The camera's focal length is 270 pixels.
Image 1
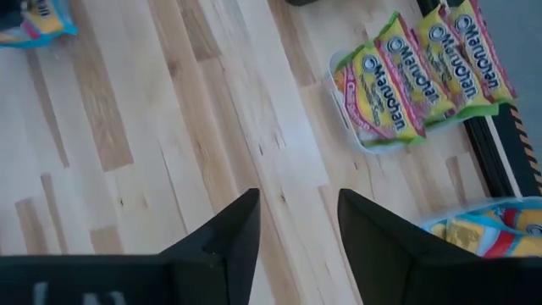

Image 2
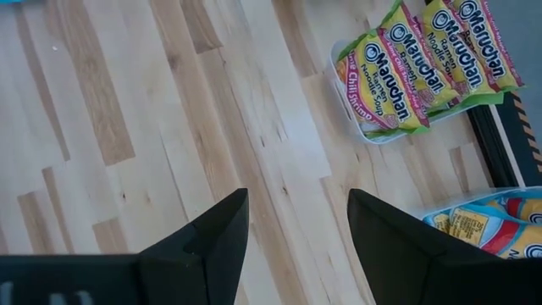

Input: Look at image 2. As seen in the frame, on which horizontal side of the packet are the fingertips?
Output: left
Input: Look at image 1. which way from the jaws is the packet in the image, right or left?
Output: right
